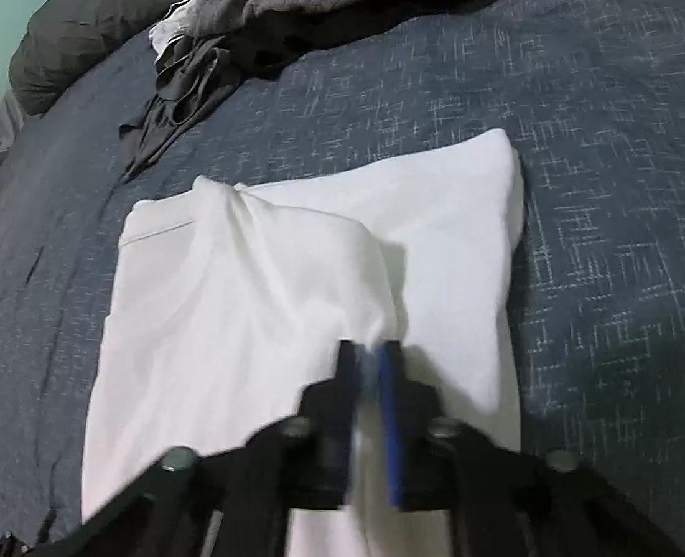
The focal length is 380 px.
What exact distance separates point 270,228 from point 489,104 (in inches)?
4.82

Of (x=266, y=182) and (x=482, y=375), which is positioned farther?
(x=266, y=182)

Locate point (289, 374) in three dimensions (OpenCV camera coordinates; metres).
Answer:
(-0.018, 0.033, 0.126)

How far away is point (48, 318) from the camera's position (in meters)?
0.256

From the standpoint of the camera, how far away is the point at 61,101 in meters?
0.594

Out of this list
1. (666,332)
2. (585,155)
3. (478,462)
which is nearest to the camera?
(478,462)

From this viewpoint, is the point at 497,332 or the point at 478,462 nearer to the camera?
the point at 478,462

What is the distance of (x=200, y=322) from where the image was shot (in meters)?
0.159

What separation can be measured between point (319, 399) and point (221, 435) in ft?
0.221

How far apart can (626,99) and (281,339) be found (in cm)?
19.3

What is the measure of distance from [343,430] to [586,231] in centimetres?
11.4

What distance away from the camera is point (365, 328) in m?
0.117

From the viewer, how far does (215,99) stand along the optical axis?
26.4 cm

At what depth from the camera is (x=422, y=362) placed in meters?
0.115

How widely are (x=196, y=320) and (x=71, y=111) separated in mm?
614

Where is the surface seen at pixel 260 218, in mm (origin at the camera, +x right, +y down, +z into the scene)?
(-35, -25, 159)

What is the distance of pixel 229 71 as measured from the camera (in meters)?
0.264

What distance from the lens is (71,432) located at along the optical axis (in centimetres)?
19.4

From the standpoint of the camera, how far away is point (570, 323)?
114 millimetres

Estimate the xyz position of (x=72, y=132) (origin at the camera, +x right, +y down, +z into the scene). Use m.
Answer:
(-0.408, -0.206, 0.434)

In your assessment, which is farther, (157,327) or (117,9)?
(117,9)

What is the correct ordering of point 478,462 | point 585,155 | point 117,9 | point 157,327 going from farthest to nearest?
1. point 117,9
2. point 157,327
3. point 585,155
4. point 478,462

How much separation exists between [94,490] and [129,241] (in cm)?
13.9
